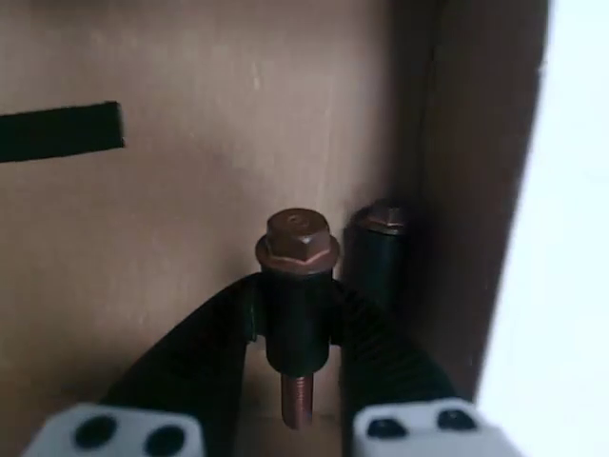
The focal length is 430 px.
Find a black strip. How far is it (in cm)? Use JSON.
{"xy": [57, 131], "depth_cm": 16.8}
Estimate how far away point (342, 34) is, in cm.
16.7
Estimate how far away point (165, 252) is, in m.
0.174
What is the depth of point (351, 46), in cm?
16.7
